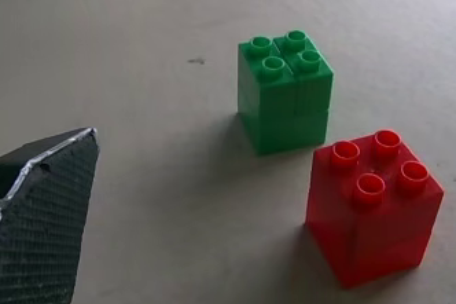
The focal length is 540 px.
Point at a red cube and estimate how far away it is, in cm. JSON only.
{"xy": [374, 198], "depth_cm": 15.8}
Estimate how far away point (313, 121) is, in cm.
22.4
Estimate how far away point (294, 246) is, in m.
0.188
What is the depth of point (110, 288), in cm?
17.5
